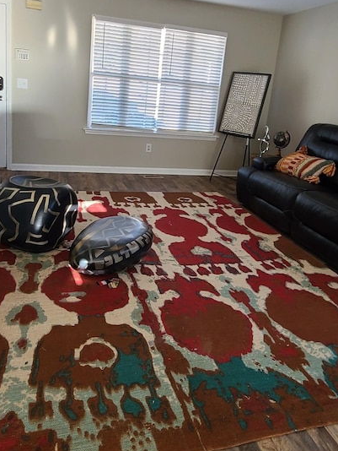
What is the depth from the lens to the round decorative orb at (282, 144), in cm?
478.1
